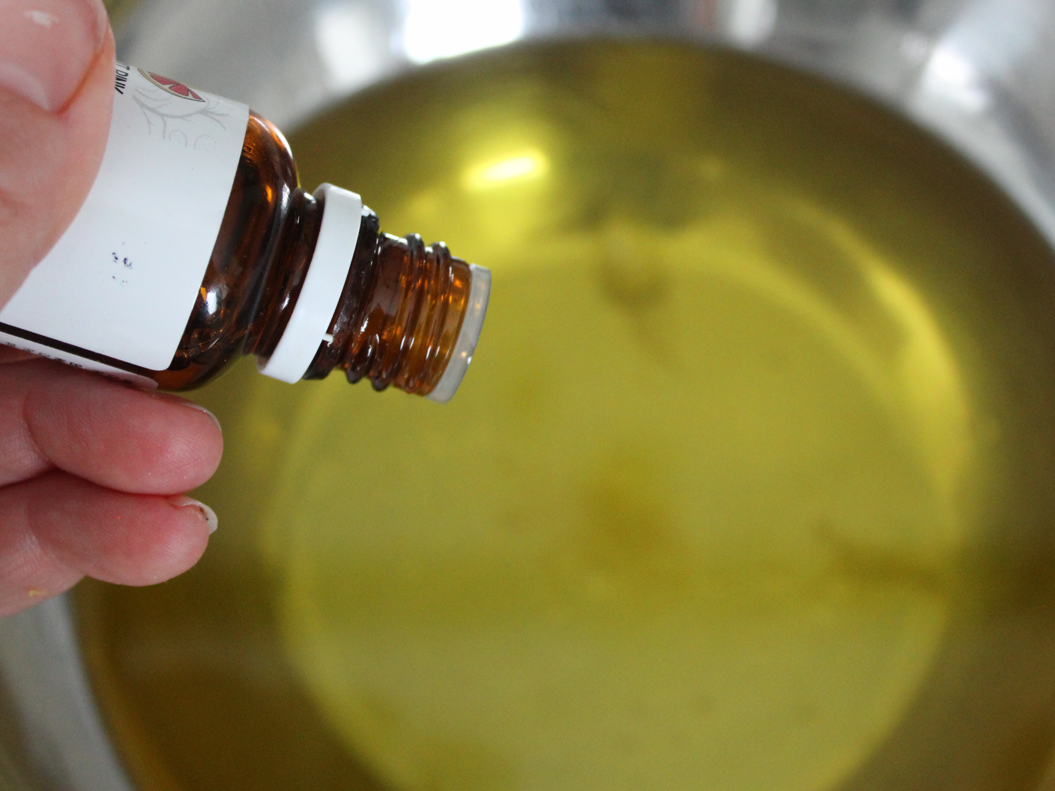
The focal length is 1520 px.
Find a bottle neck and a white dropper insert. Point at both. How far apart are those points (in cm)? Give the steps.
Bottle neck: at (374, 303), depth ≈ 17.2 cm
White dropper insert: at (464, 338), depth ≈ 17.5 cm
Difference across the image ≈ 1.1 cm
Depth difference = 17.5 - 17.2 = 0.3 cm
Straight-line distance = √(difference across the image² + depth difference²) = √(1.1² + 0.3²) = 1.1 cm
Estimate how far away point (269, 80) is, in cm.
25.8
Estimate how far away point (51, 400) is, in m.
0.197
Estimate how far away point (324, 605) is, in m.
0.240
